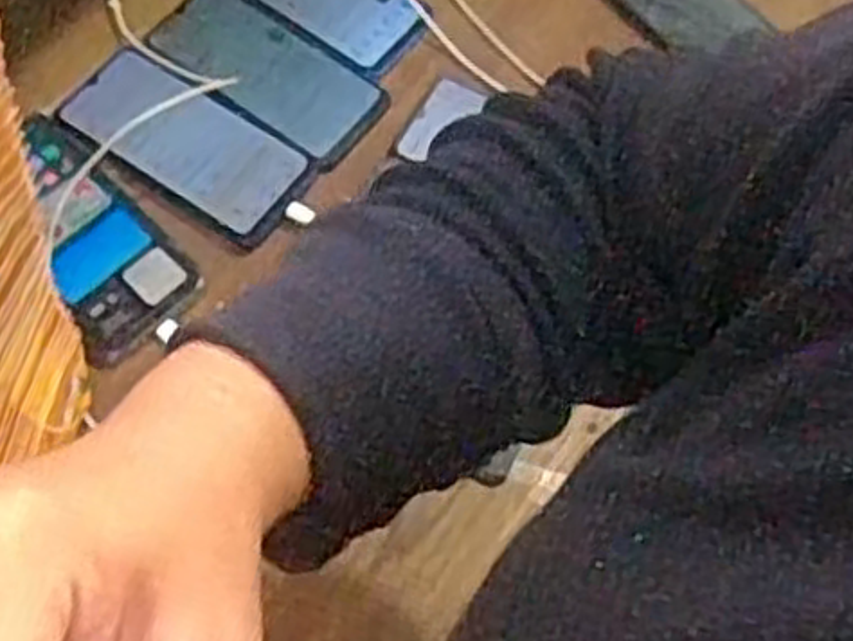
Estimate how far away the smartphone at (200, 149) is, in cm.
78.2
